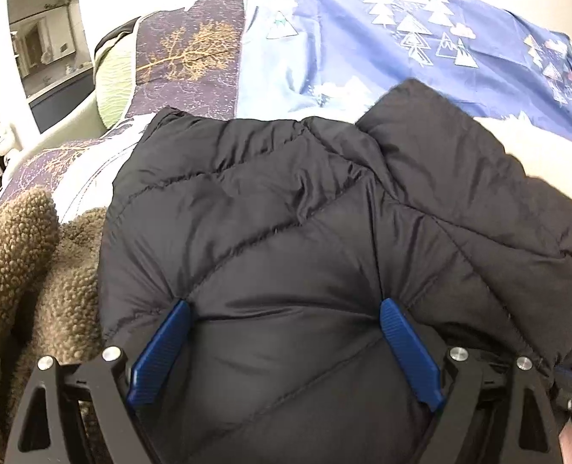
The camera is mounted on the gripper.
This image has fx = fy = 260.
Q1. Quick one: how much further out is the dark tree-print cover located at (190, 58) than the black puffer jacket located at (305, 236)?
A1. 0.542m

Q2. How much greater is the camera distance to pixel (309, 165) than to pixel (334, 282)?
A2. 0.035m

Q3. Estimate the distance that separates the dark tree-print cover located at (190, 58) and the black puffer jacket located at (305, 236).
A3. 0.840m

Q4. Under 0.9m from the camera, pixel (249, 50)? Reply YES or NO.
A4. YES

Q5. From this vantage point, how far off is pixel (448, 120)?
A5. 0.139m

Q6. I want to know how far pixel (201, 138) is from the camera.
A6. 0.168m

Q7. For my depth test, please say which of pixel (95, 243) and pixel (395, 240) is the farther object.
A7. pixel (95, 243)

